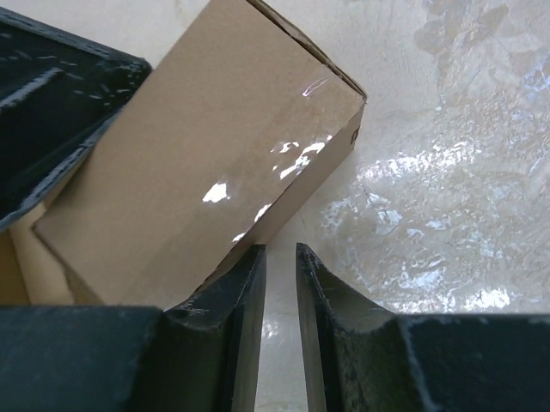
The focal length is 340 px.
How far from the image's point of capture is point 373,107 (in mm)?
195

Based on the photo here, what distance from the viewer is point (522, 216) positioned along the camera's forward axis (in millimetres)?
179

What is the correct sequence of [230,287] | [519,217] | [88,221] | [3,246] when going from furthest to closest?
[3,246] > [519,217] > [88,221] > [230,287]

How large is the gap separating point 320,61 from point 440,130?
0.386ft

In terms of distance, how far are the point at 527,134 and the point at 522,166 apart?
0.02 m

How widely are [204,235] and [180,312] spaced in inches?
1.48

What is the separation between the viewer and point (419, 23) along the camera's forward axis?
0.19 m

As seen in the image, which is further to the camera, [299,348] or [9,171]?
[299,348]

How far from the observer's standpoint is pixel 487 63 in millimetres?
183

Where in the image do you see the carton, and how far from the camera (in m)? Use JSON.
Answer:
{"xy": [198, 172], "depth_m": 0.107}

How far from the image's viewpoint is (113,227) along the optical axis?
0.376 ft

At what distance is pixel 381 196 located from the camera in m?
0.19

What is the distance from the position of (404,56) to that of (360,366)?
19.8cm

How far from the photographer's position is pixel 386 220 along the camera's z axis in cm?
19.4

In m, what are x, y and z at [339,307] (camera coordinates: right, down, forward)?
(0.013, 0.023, 0.080)

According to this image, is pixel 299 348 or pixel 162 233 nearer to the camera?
pixel 162 233

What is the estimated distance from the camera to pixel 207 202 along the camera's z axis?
0.11 metres

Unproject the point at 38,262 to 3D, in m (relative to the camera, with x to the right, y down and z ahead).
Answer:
(-0.178, 0.037, 0.244)
